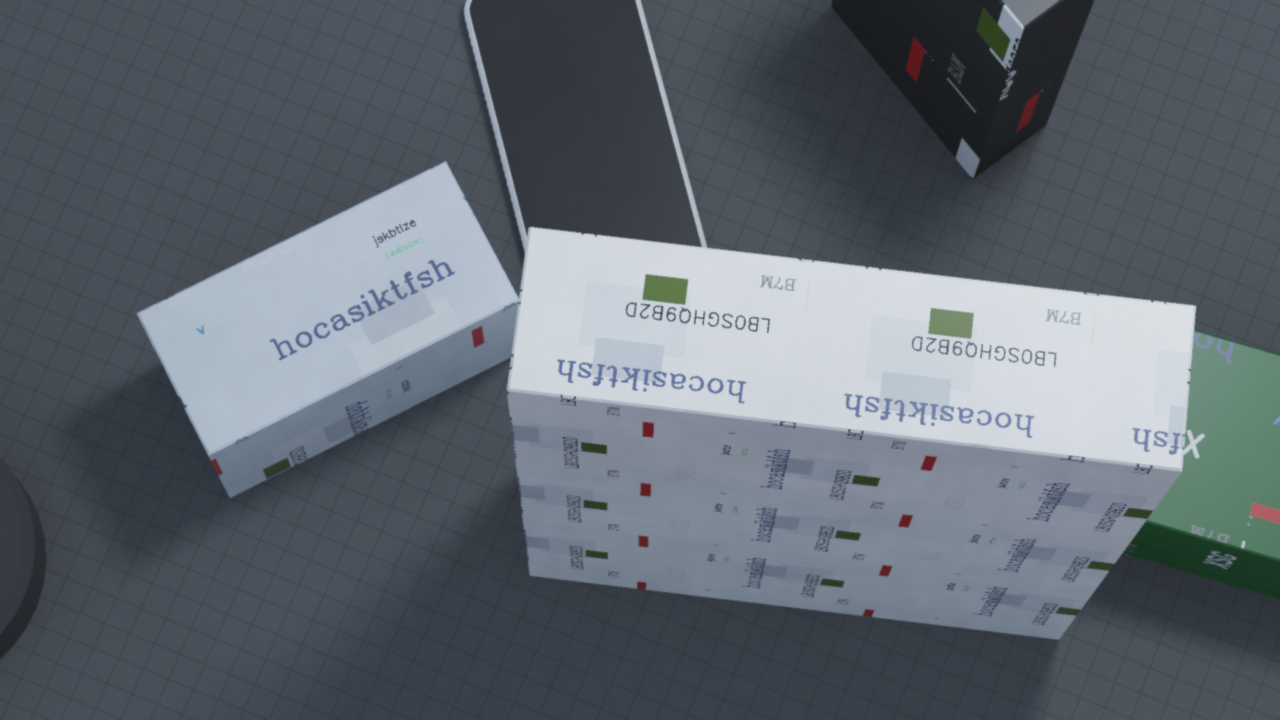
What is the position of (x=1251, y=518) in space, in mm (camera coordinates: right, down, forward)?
(227, 59, 1282)

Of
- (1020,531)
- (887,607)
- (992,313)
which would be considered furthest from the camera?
(887,607)

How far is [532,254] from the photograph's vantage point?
105.8 cm

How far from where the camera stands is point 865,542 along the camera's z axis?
1.199m

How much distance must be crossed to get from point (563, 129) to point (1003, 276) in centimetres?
18.4

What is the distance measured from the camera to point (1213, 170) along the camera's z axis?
1.380 m

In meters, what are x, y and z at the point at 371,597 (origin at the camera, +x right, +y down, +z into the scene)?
(-0.104, 0.092, 1.334)

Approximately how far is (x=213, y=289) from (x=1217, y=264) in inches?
15.66

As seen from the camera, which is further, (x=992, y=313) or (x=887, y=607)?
(x=887, y=607)

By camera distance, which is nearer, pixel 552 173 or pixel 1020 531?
pixel 1020 531

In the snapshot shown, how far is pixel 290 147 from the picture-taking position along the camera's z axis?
1.379 metres

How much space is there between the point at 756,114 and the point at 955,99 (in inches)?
3.66

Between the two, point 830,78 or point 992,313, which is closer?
point 992,313

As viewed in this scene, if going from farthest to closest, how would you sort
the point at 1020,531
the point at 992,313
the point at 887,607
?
the point at 887,607
the point at 1020,531
the point at 992,313

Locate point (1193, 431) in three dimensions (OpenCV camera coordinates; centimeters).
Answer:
(20.7, 2.7, 129.0)

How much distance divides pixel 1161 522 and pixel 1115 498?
0.652 ft

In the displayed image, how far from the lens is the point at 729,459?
110.1 centimetres

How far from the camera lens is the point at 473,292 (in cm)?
128.6

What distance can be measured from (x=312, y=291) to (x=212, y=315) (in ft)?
0.125

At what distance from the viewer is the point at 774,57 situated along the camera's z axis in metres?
1.390

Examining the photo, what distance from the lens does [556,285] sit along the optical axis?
105.5 cm

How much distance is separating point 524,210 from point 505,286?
0.084m

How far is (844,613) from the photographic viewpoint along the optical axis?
1.333m
